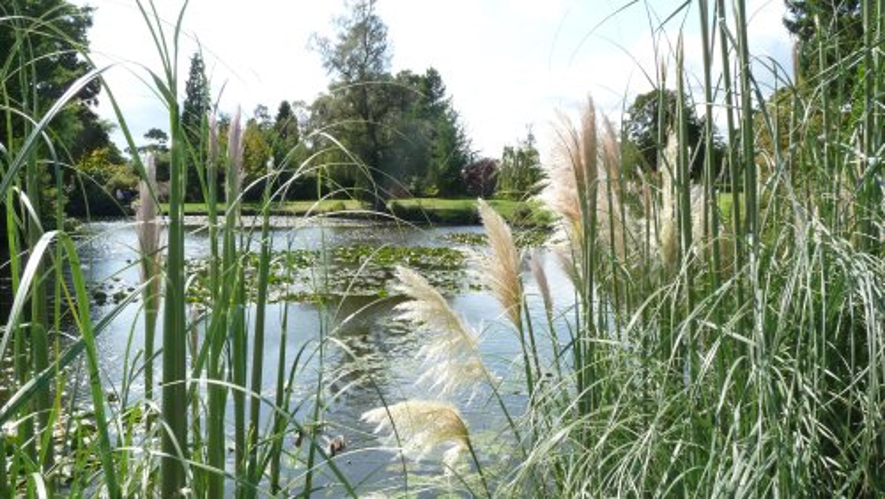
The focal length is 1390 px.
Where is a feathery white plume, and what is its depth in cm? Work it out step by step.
Location: (441, 337)
Endpoints: (402, 268), (471, 390)
Span in pixels = sqrt((471 - 402)^2 + (390 - 268)^2) = 140 px
Real span: about 50.0 cm
Distance = focal length * real span / span in pixels = 1390 * 50.0 / 140 = 496.4 cm
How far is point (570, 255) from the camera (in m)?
5.40
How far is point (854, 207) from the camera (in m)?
4.25
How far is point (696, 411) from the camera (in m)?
4.00
